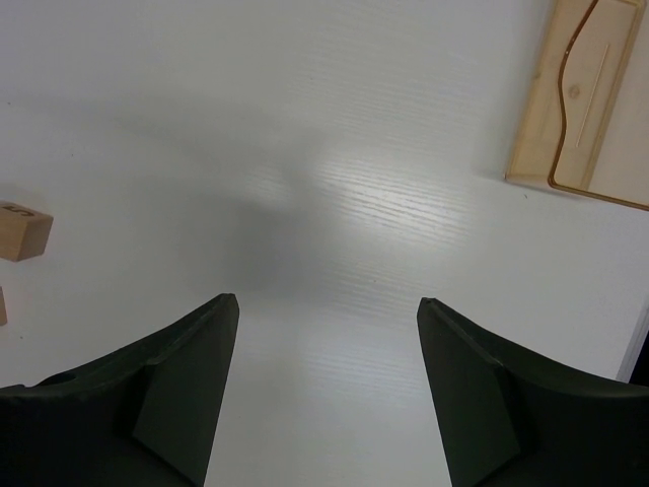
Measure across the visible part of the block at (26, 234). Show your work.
Actual span ≈ 3.5 cm
Opposite edges: (26, 208), (26, 259)
Span in pixels = 259 − 208 = 51 px
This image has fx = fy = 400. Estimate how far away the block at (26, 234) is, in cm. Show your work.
Distance from the camera = focal length × actual span / span in pixels = 400 × 3.5 / 51 = 27.5 cm
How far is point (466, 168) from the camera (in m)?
0.306
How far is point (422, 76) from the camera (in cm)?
29.1
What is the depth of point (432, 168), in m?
0.304
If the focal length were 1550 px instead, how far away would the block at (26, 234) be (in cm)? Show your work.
Distance from the camera = focal length × actual span / span in pixels = 1550 × 3.5 / 51 = 106.4 cm
